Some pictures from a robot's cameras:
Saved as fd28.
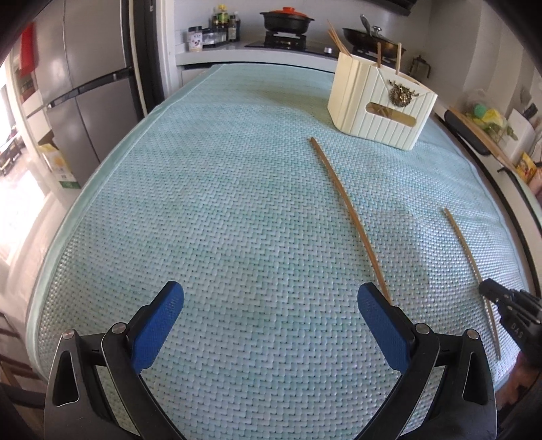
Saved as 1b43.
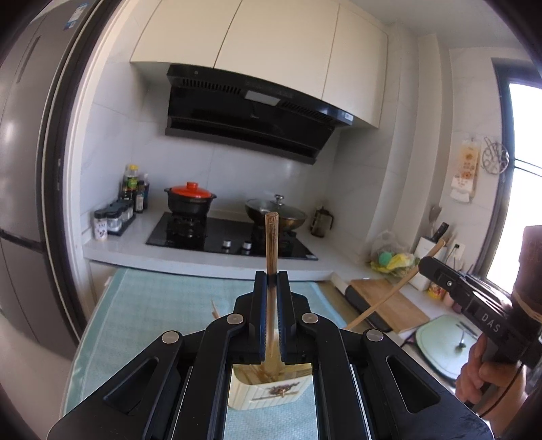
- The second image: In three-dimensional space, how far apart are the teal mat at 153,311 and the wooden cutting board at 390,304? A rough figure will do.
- 77 cm
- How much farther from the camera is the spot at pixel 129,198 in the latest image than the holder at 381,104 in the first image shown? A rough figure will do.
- 63 cm
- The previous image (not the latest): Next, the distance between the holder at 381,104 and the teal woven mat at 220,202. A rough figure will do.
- 27 cm
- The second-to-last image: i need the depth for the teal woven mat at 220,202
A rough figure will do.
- 19 cm
